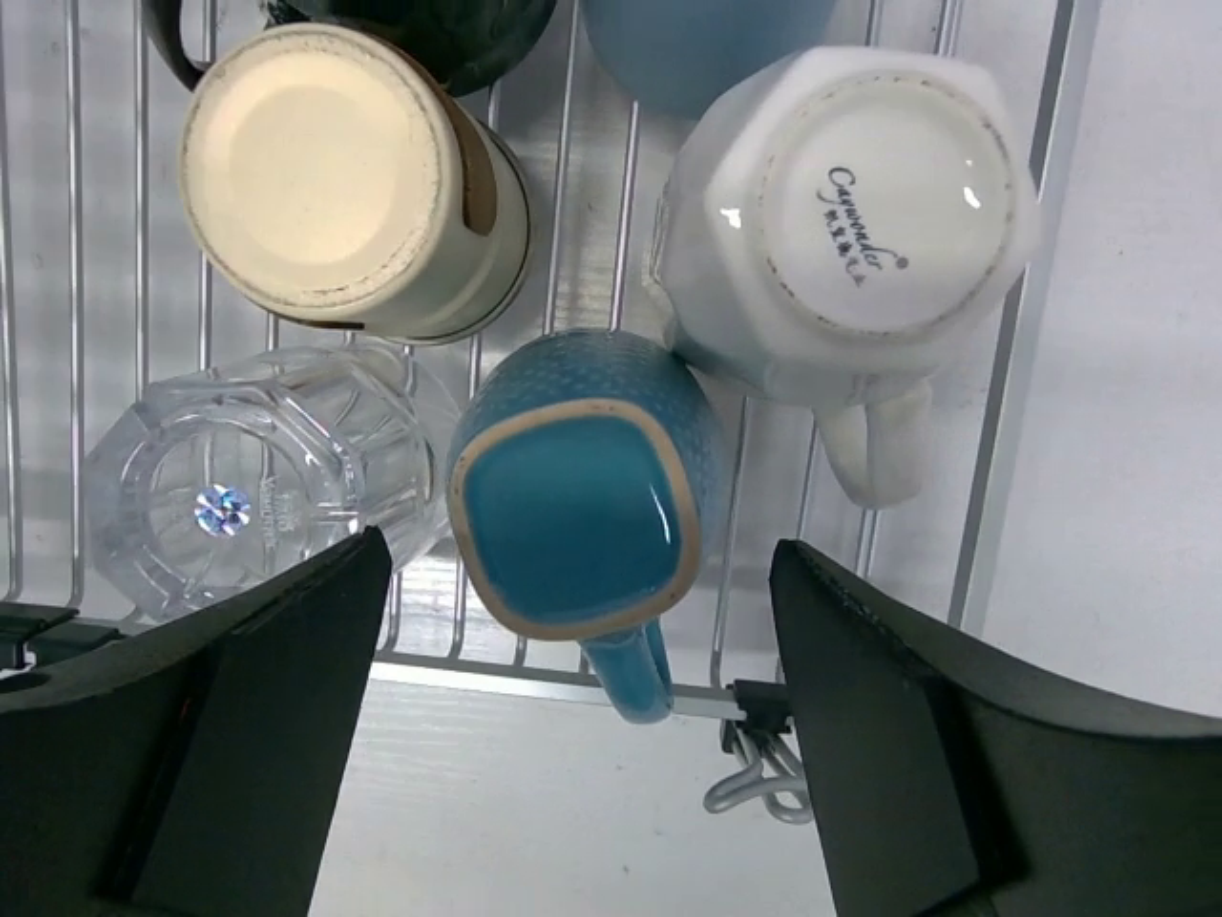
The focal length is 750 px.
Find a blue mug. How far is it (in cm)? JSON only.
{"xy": [587, 453], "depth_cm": 15.0}
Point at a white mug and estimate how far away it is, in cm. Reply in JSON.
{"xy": [850, 211], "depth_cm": 13.3}
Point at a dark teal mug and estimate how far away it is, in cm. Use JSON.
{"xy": [468, 42], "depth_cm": 20.8}
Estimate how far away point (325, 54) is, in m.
0.158
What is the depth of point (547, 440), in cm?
15.0
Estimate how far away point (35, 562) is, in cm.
31.8
